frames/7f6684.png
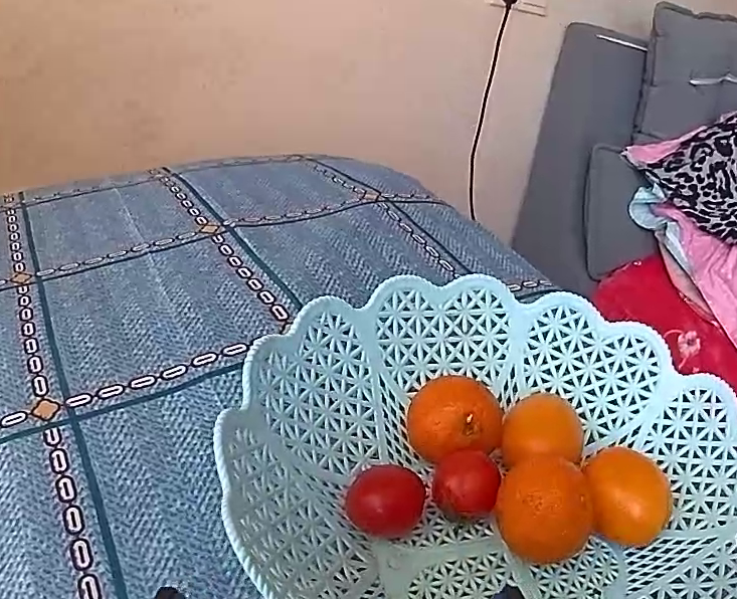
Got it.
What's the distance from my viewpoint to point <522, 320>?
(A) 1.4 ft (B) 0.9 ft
B
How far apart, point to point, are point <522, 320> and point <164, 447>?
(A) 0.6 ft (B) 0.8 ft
A
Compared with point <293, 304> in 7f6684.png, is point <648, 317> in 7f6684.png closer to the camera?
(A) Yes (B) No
B
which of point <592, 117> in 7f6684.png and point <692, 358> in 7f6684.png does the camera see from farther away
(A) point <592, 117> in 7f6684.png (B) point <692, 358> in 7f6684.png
A
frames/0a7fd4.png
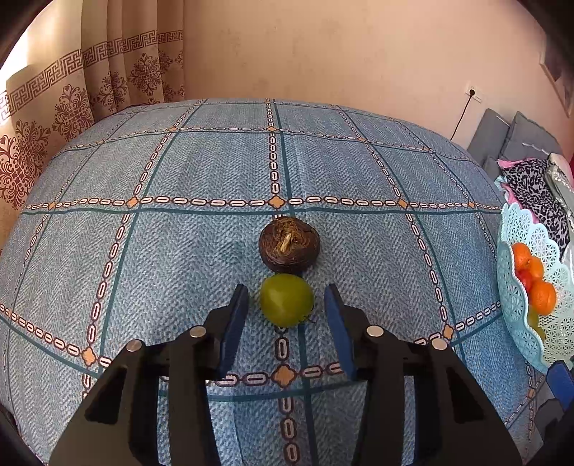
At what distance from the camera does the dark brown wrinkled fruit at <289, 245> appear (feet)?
0.4 ft
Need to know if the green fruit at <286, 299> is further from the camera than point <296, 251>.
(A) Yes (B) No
B
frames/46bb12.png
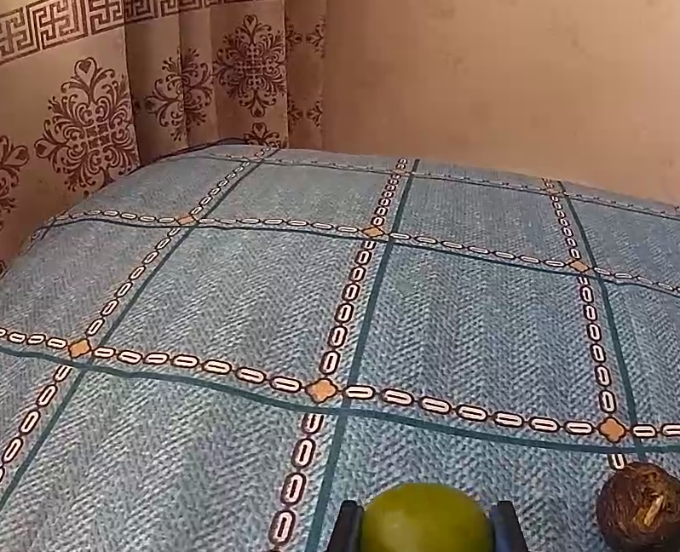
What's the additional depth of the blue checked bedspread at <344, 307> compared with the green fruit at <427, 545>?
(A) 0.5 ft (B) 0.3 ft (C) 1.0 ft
A
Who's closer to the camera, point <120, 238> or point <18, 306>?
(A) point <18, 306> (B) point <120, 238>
A
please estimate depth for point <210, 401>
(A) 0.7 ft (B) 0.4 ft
A
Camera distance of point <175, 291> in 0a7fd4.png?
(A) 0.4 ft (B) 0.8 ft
A
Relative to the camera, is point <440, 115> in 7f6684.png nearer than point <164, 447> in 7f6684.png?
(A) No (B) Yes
A
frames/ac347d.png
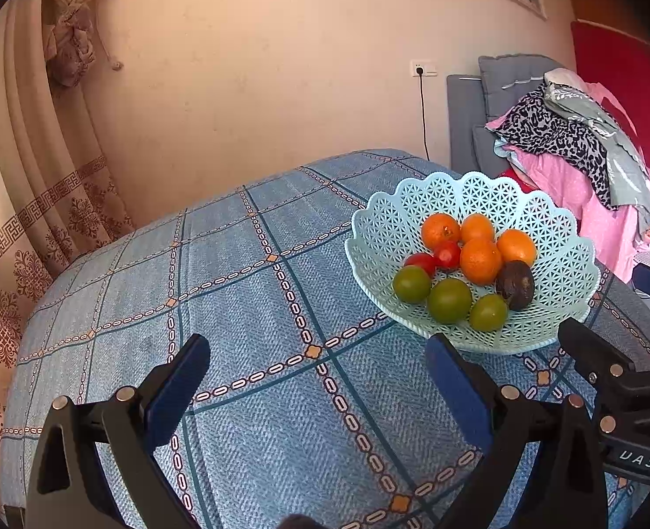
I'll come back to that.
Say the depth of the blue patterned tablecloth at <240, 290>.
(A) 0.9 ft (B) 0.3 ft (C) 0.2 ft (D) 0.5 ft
A
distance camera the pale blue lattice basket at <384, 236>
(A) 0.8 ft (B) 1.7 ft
A
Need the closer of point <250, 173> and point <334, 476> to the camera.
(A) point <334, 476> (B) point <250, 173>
A
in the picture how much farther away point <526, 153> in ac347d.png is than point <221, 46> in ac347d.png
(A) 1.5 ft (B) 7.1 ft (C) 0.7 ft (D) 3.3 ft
C
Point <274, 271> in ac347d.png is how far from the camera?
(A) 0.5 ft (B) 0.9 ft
B
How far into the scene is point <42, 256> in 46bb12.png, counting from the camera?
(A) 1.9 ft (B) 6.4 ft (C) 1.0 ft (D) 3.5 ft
C
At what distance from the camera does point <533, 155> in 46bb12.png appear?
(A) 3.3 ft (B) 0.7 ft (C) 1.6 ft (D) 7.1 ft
A
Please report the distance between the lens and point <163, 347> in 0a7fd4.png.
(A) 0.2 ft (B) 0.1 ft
A
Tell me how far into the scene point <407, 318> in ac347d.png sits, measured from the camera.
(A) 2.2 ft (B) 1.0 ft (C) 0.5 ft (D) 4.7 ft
C
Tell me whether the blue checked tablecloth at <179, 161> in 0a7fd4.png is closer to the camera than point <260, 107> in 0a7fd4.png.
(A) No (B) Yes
B
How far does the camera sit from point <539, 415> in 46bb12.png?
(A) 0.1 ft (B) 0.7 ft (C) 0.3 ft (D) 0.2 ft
B
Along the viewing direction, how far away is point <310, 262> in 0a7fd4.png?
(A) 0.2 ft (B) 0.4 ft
B
